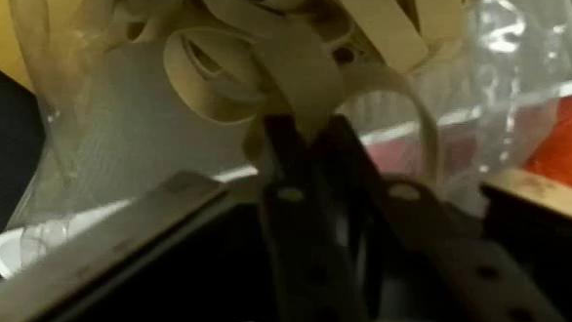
Query: Estimate how far from the lens the point at (559, 142) is. Roughly is fine. Spell it out.
Result: sixteen inches
Query: Tell me how far into the scene the point at (433, 228) sits, measured from the camera. Roughly is fine. Spell it out.
Result: five inches
Query: Estimate, in the real 3D scene, the distance from the point at (395, 219) to the point at (324, 113). Roughly is fine. Spell it out.
Result: two inches
Query: Checking: how far is the point at (197, 232) from my camera right now? Roughly is fine. Spell it out.
Result: five inches
Query: Give me the depth of the point at (461, 285). Roughly is fine. Spell it out.
Result: four inches
Query: Could you check which is nearer to the camera, the point at (362, 319) or the point at (324, 113)?
Result: the point at (362, 319)
